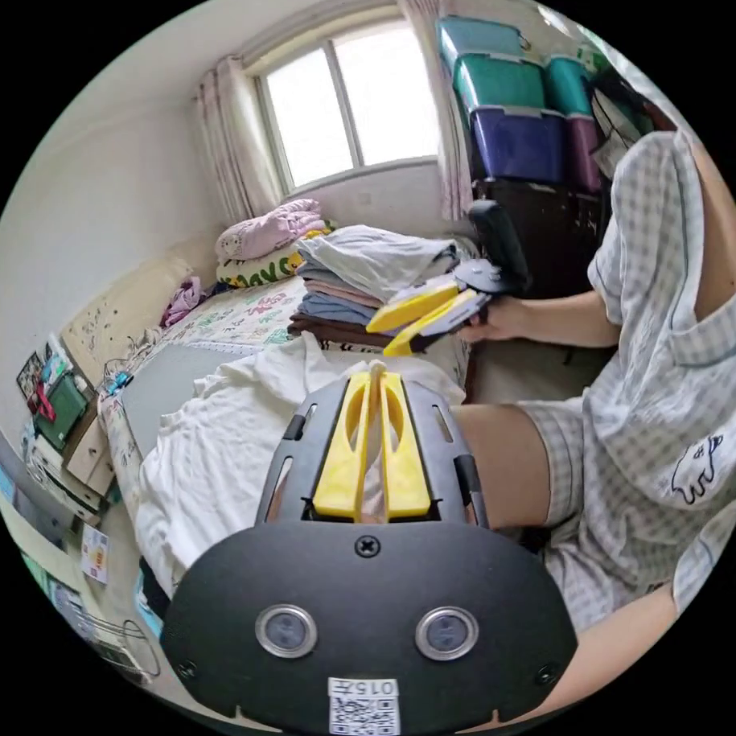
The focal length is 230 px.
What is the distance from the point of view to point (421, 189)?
4.220 ft

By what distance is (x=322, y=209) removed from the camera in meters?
1.639

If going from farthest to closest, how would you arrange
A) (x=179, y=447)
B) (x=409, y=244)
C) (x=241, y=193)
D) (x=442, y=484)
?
(x=241, y=193) → (x=409, y=244) → (x=179, y=447) → (x=442, y=484)

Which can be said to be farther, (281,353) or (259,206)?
(259,206)

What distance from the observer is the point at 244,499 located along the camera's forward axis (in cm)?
30.4

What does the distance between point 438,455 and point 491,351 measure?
4.599ft

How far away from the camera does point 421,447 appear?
3.05 inches

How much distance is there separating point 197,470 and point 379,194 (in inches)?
75.75

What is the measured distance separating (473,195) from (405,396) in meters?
1.487

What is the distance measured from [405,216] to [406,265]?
1309 millimetres

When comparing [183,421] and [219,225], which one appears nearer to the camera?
[183,421]

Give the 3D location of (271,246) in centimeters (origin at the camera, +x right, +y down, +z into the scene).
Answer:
(-64.9, -80.7, 130.4)

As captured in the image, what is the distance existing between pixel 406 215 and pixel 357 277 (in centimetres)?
134.7

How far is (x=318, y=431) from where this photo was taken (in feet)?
0.278

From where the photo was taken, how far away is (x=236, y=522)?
274 millimetres

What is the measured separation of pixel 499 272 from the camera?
0.726 ft

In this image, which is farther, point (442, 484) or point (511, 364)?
point (511, 364)

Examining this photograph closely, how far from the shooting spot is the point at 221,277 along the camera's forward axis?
5.320ft

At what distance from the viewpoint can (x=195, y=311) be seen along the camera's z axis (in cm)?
149.9

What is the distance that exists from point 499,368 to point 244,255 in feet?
6.231

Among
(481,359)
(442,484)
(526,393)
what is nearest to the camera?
(442,484)

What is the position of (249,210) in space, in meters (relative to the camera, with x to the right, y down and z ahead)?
(-1.177, -1.543, 1.725)

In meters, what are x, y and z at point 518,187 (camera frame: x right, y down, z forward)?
(0.636, -0.775, 0.641)
